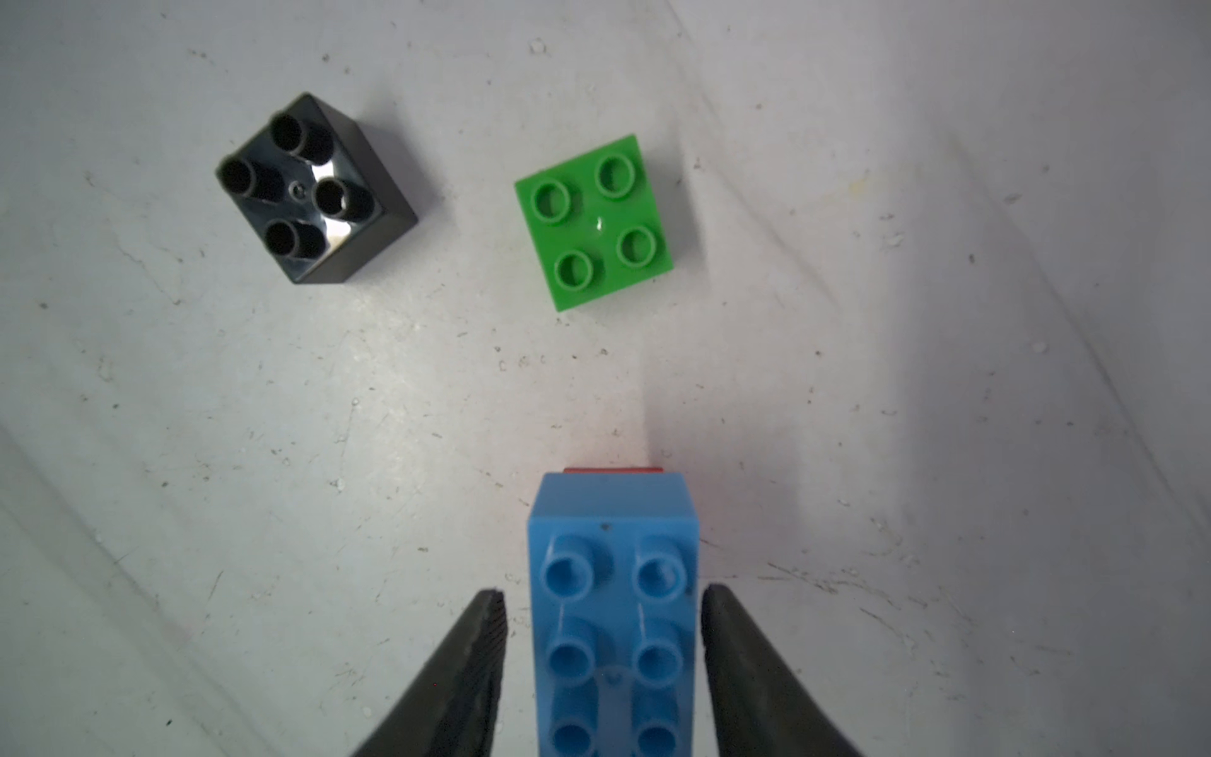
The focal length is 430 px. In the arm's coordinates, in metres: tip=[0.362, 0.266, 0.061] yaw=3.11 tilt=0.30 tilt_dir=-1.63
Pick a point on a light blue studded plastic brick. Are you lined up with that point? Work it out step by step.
Light blue studded plastic brick: pixel (612, 518)
Going straight down, the gripper lands at: (600, 612)
Offset right in the image ≈ 0.002 m
Offset up in the image ≈ 0.026 m
Image right, in the arm's axes = (cos(yaw), sin(yaw)) = (cos(3.11), sin(3.11)) = (-1.000, 0.032)
Image up, in the arm's axes = (-sin(yaw), cos(yaw)) = (-0.032, -1.000)
Move = offset right × image right + offset up × image up = 0.002 × (-1.000, 0.032) + 0.026 × (-0.032, -1.000) = (-0.003, -0.026) m
New position = tip + move = (0.362, 0.266) + (-0.003, -0.026) = (0.359, 0.240) m
Distance to move = √((-0.003)² + (-0.026)²) = 0.026 m
Lined up (within 0.02 m)? 0.026 ≥ 0.02, so no
